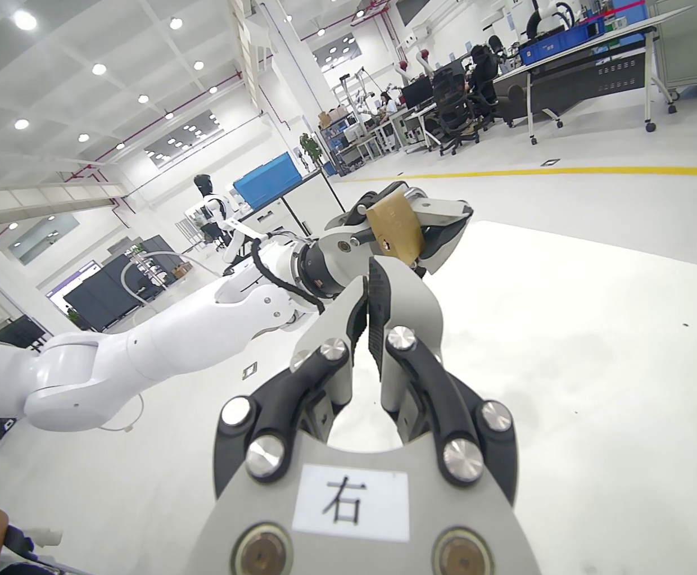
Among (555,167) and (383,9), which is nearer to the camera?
(555,167)

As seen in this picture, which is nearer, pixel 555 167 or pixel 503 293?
pixel 503 293

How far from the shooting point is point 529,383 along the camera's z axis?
28.9 centimetres

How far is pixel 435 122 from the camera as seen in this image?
3.74 meters

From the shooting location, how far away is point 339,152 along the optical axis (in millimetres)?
5763

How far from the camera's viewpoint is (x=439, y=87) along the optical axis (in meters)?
3.29

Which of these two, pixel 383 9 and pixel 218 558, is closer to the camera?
pixel 218 558

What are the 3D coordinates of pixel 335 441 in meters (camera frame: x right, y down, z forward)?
(-0.017, 0.208, 0.370)

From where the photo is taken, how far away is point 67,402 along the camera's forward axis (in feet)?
1.03

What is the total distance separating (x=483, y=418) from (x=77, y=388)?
0.46 meters

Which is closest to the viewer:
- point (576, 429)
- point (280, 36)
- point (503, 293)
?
point (576, 429)

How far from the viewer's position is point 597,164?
1780 mm

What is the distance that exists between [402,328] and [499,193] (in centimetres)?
259.1

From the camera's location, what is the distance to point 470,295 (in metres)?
0.44

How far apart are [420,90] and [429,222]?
473.2 centimetres

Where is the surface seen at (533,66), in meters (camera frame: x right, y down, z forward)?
(1.651, -1.973, 2.171)

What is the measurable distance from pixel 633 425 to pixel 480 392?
135mm

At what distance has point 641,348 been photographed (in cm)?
24.9

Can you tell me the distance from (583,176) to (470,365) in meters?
2.22

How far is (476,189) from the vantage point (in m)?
2.49

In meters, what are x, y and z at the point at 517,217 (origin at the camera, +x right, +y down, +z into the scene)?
(1.176, -0.482, 1.815)

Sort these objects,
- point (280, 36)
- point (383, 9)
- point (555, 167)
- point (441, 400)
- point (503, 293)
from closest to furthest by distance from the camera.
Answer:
point (441, 400)
point (503, 293)
point (555, 167)
point (280, 36)
point (383, 9)

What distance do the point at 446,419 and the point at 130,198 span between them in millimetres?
7817
